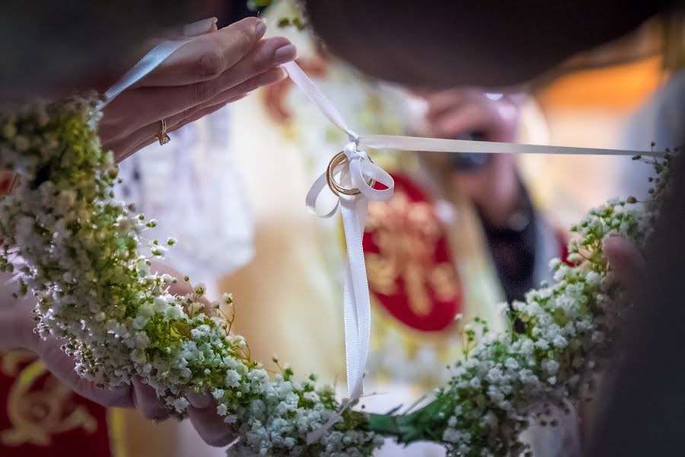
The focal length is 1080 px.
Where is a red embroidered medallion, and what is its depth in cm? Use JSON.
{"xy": [412, 260], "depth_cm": 76.8}
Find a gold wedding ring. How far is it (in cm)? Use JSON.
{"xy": [336, 183], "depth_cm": 56.4}
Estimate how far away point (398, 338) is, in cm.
75.9
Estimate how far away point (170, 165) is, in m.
0.719
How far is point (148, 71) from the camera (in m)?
0.502
